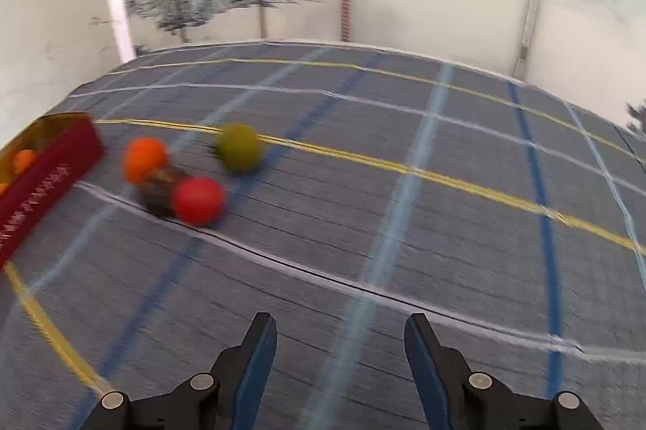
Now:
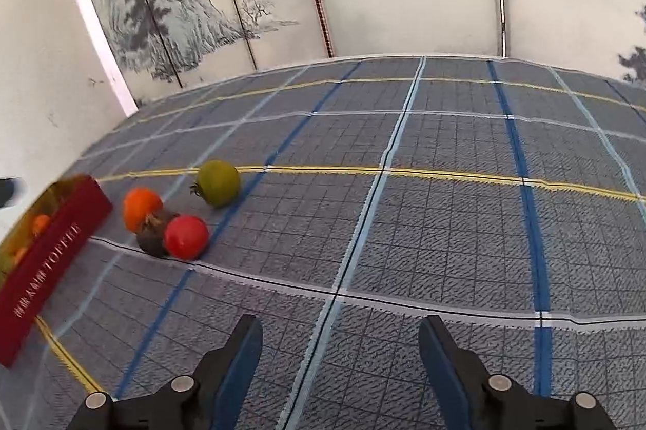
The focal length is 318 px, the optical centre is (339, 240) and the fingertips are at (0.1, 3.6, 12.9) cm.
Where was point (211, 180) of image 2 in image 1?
[232, 143]
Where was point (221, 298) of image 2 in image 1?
[234, 276]
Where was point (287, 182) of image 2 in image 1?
[311, 162]
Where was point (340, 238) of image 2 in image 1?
[369, 232]
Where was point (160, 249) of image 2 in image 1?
[164, 210]
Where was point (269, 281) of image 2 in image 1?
[291, 265]
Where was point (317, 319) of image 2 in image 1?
[346, 314]
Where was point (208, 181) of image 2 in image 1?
[230, 144]
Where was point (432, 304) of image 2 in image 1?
[460, 314]
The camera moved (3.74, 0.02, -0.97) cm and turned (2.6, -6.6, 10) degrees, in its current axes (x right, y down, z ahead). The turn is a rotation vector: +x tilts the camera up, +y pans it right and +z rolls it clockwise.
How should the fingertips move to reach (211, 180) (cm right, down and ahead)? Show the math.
Match in image 1: (232, 143)
Lens distortion: small
Corrected for the turn = (232, 143) rotated by (-2.6, 6.6, -10) degrees = (259, 177)
Shift in x = 259 − 211 = 48 px
Pixels from centre = 259 − 339 = -80 px
Depth = (focal length × move right − pixels from centre × move ahead) / shift = (318 × 3.74 − (-80) × (-0.97)) / 48 = (1189.32 − 77.6) / 48 = 1111.72 / 48 = 23.2 cm
Right of the camera ≈ -10.1 cm
Down from the camera ≈ -4.7 cm
Offset = (right, down, depth) − fingertips = (-10.1, -4.7, 23.2) − (0.1, 3.6, 12.9) = (-10.2, -8.3, 10.3) cm
Would the fingertips close on that exact spot? no
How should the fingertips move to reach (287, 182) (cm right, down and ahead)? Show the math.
Match in image 1: (311, 162)
Lens distortion: small
Corrected for the turn = (311, 162) rotated by (-2.6, 6.6, -10) degrees = (336, 180)
Shift in x = 336 − 287 = 49 px
Pixels from centre = 336 − 339 = -3 px
Depth = (focal length × move right − pixels from centre × move ahead) / shift = (318 × 3.74 − (-3) × (-0.97)) / 49 = (1189.32 − 2.91) / 49 = 1186.41 / 49 = 24.2 cm
Right of the camera = (x − centre x) × depth / focal length = (287 − 339) × 24.2 / 318 = -4.0 cm
Down from the camera = (y − centre y) × depth / focal length = (182 − 240) × 24.2 / 318 = -4.4 cm
Offset = (right, down, depth) − fingertips = (-4.0, -4.4, 24.2) − (0.1, 3.6, 12.9) = (-4.1, -8.0, 11.3) cm
Would the fingertips close on that exact spot? no
